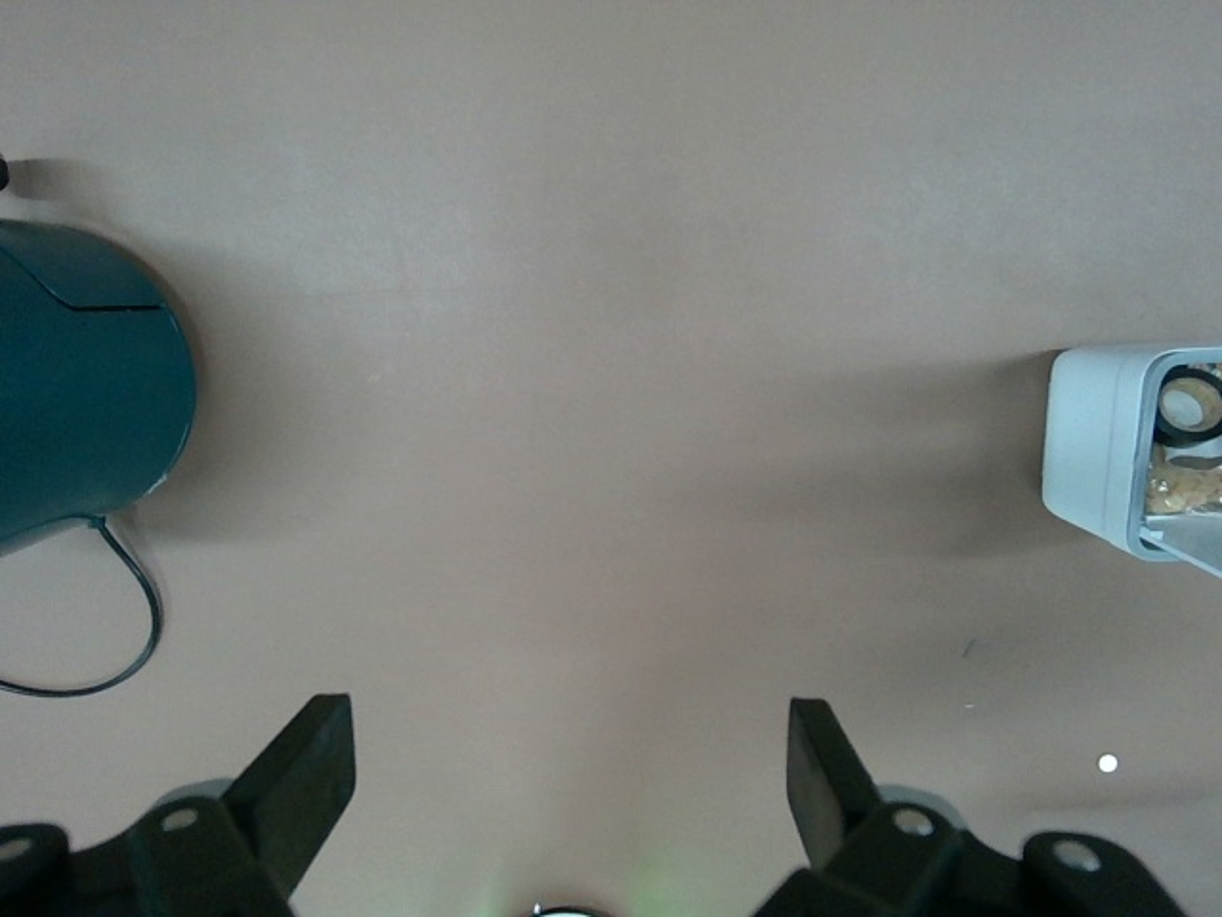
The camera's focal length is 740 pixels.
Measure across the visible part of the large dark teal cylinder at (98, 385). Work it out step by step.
Real size ≈ 20.7 cm
Edge pixels: (98, 237), (98, 514)
Size in pixels = 514 - 237 = 277 px
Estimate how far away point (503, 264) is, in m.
0.584
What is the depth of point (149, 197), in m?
0.567
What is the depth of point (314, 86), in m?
0.553
